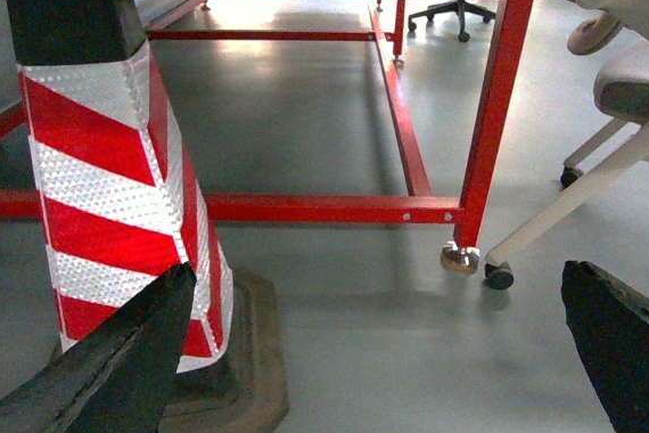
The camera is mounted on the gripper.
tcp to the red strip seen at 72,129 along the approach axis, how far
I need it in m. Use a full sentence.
Moving straight along its axis, the tool tip reaches the level of the red strip seen at 72,129 after 0.336 m.
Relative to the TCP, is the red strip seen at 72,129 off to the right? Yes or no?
No
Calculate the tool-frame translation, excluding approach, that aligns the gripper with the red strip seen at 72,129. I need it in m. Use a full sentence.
The in-plane displacement from the gripper axis to the red strip seen at 72,129 amounts to 0.275 m to the left and 0.113 m down.
